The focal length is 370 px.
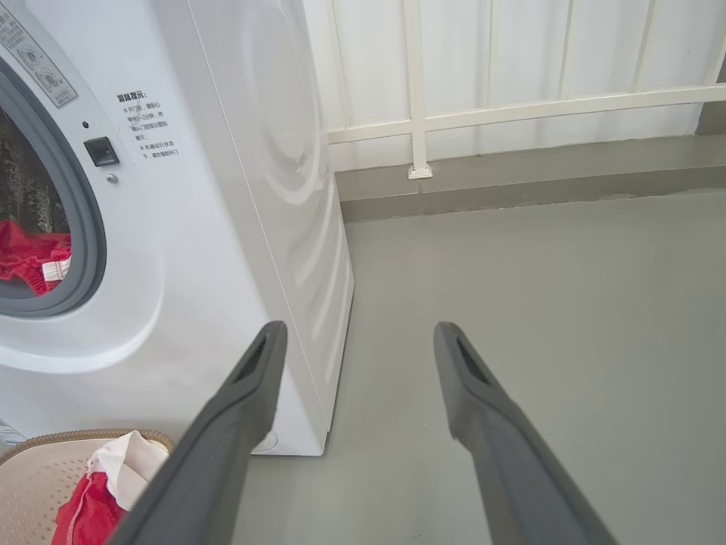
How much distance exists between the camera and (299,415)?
18.03 inches

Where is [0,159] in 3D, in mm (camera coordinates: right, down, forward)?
(-632, -199, 618)

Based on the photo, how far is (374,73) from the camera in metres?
1.139

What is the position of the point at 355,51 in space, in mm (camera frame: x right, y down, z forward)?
(-24, -630, 1113)

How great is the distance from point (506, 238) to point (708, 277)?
0.407 metres

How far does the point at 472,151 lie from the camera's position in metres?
1.305

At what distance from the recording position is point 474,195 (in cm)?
110.7

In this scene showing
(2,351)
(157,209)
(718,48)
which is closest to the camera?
(157,209)

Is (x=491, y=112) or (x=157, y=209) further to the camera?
(x=491, y=112)

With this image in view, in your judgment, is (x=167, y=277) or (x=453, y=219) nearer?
(x=167, y=277)

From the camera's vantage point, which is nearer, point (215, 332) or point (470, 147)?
point (215, 332)

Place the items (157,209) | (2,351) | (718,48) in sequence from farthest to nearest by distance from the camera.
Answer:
1. (718,48)
2. (2,351)
3. (157,209)

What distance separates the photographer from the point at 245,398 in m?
0.077

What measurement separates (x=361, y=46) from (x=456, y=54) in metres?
0.268

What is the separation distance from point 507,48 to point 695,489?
1.081 m

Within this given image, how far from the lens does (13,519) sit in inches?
17.22

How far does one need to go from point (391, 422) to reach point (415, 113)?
90.2 cm

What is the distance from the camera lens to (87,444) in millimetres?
463

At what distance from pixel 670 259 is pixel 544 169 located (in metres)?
0.438

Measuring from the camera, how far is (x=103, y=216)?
33.4 centimetres

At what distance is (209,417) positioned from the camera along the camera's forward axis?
0.238 ft

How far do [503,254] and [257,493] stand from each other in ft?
2.409

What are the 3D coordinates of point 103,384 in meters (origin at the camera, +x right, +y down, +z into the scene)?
(-0.336, 0.143, 0.452)
